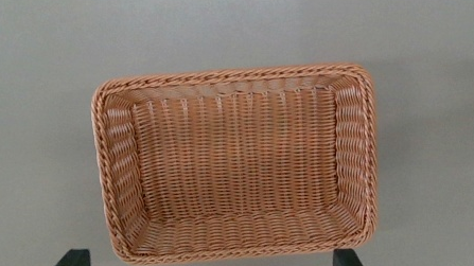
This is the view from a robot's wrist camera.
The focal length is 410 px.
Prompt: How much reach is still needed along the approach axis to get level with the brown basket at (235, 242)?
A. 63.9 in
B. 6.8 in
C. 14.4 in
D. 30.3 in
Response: C. 14.4 in

